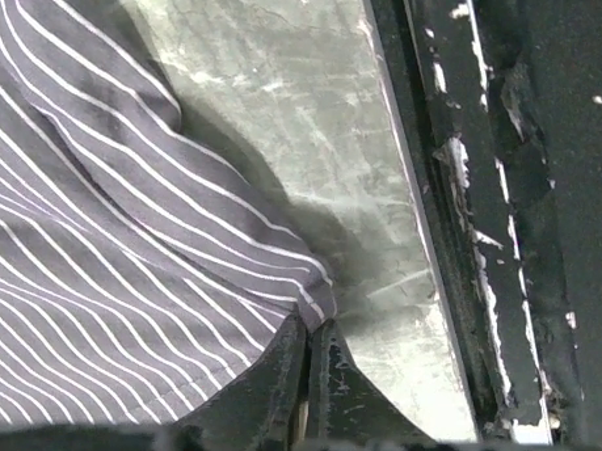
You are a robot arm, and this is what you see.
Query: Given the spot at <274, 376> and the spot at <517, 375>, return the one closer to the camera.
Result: It looks like the spot at <274, 376> is nearer.
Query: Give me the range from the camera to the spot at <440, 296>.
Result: Maybe 14.1 centimetres.
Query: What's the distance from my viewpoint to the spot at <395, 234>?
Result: It's 13.7 centimetres away.
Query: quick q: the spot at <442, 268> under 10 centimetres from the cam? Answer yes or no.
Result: no
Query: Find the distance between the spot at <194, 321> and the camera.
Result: Around 15.8 centimetres.
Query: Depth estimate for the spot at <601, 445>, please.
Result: Looks like 14.8 centimetres.
